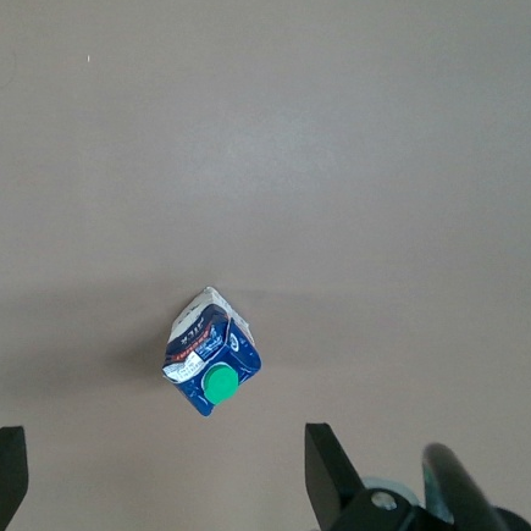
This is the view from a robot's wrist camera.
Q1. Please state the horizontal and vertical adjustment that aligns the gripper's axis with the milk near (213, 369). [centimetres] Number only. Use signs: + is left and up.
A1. [-2.8, -6.9]

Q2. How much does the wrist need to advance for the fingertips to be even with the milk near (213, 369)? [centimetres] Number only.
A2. 25.8

